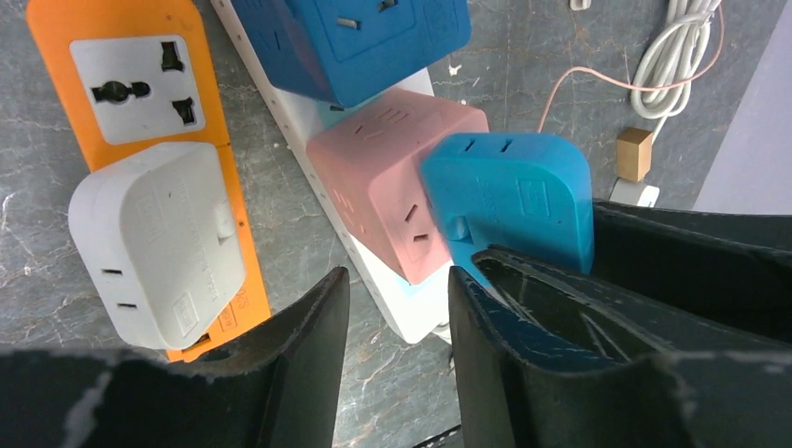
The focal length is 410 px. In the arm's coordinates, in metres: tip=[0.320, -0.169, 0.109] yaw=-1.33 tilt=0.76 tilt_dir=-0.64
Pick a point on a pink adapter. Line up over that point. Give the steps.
Pink adapter: at (367, 154)
Spot straight below the gripper: (290, 198)
Gap right in the image ≈ 0.004 m
Gap up in the image ≈ 0.040 m
Image right, in the arm's axes = (cos(yaw), sin(yaw)) = (cos(-1.33), sin(-1.33)) = (0.238, -0.971)
Image up, in the arm's axes = (-sin(yaw), cos(yaw)) = (0.971, 0.238)
Move = gap right · image right + gap up · image up = 0.004 · (0.238, -0.971) + 0.040 · (0.971, 0.238) = (0.040, 0.006) m
Goal = tip + move = (0.320, -0.169) + (0.040, 0.006) = (0.360, -0.163) m
Distance to move = √(0.040² + 0.006²) = 0.040 m
Lined up to begin with (within 0.02 m)? 0.040 ≥ 0.02, so no
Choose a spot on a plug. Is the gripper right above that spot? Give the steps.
Plug: at (507, 181)
Spot straight below the gripper: (290, 198)
Gap right in the image ≈ 0.022 m
Gap up in the image ≈ 0.040 m
Image right, in the arm's axes = (cos(yaw), sin(yaw)) = (cos(-1.33), sin(-1.33)) = (0.238, -0.971)
Image up, in the arm's axes = (-sin(yaw), cos(yaw)) = (0.971, 0.238)
Move = gap right · image right + gap up · image up = 0.022 · (0.238, -0.971) + 0.040 · (0.971, 0.238) = (0.044, -0.012) m
Goal = tip + move = (0.320, -0.169) + (0.044, -0.012) = (0.364, -0.181) m
Distance to move = √(0.044² + (-0.012)²) = 0.046 m
Lined up (within 0.02 m)? 0.046 ≥ 0.02, so no
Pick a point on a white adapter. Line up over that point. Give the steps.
White adapter: at (152, 223)
Spot straight below the gripper: (290, 198)
Gap right in the image ≈ -0.070 m
Gap up in the image ≈ 0.030 m, after correcting for the viewing angle (in raw pixels, the point is below the landing spot)
Image right, in the arm's axes = (cos(yaw), sin(yaw)) = (cos(-1.33), sin(-1.33)) = (0.238, -0.971)
Image up, in the arm's axes = (-sin(yaw), cos(yaw)) = (0.971, 0.238)
Move = gap right · image right + gap up · image up = -0.070 · (0.238, -0.971) + 0.030 · (0.971, 0.238) = (0.012, 0.075) m
Goal = tip + move = (0.320, -0.169) + (0.012, 0.075) = (0.332, -0.094) m
Distance to move = √(0.012² + 0.075²) = 0.076 m
Lined up to begin with (within 0.02 m)? 0.076 ≥ 0.02, so no
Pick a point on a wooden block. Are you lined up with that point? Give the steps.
Wooden block: at (633, 144)
Spot straight below the gripper: (290, 198)
Gap right in the image ≈ 0.354 m
Gap up in the image ≈ -0.016 m, after correcting for the viewing angle (in raw pixels, the point is above the landing spot)
Image right, in the arm's axes = (cos(yaw), sin(yaw)) = (cos(-1.33), sin(-1.33)) = (0.238, -0.971)
Image up, in the arm's axes = (-sin(yaw), cos(yaw)) = (0.971, 0.238)
Move = gap right · image right + gap up · image up = 0.354 · (0.238, -0.971) + (-0.016) · (0.971, 0.238) = (0.069, -0.348) m
Goal = tip + move = (0.320, -0.169) + (0.069, -0.348) = (0.389, -0.517) m
Distance to move = √(0.069² + (-0.348)²) = 0.355 m
Lined up (within 0.02 m)? 0.355 ≥ 0.02, so no
